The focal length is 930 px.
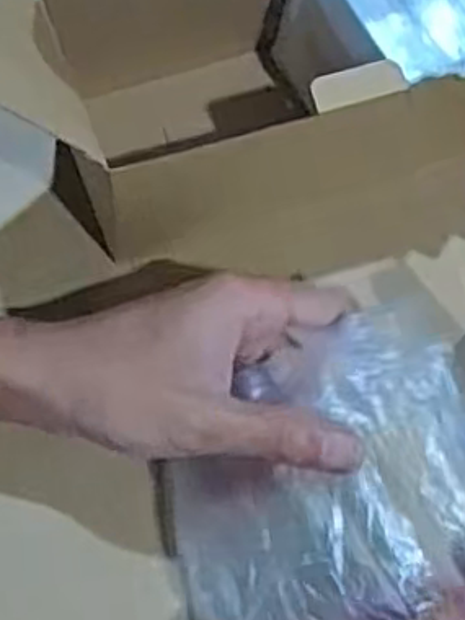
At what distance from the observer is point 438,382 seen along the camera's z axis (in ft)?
1.135

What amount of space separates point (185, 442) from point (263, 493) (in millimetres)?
38

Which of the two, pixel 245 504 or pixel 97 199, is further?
pixel 97 199

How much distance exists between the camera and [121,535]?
0.402 meters

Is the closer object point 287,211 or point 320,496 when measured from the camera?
point 320,496

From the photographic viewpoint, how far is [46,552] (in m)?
0.400

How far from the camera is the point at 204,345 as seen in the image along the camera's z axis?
13.81 inches

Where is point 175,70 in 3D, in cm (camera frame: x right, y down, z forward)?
(-2.9, -12.2, 46.7)

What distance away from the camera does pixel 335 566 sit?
1.133 ft

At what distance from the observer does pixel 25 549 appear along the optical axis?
0.400 metres

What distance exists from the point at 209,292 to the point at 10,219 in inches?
5.31

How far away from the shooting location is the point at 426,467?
0.341m

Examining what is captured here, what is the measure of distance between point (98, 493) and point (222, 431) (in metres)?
0.086

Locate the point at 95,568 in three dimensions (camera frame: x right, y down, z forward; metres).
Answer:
(-0.057, 0.107, 0.398)

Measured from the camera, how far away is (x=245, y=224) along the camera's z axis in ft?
1.480

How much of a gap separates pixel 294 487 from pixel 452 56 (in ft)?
0.607

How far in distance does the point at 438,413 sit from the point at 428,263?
129mm

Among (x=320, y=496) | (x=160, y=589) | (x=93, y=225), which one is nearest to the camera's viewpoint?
(x=320, y=496)

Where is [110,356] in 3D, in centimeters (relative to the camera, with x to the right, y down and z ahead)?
(-4.6, 1.7, 35.4)

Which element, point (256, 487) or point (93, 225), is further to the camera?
point (93, 225)

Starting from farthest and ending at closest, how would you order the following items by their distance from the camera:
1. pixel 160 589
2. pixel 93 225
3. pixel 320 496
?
1. pixel 93 225
2. pixel 160 589
3. pixel 320 496

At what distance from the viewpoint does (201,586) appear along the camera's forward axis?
371mm

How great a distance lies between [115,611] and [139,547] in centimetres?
2.6
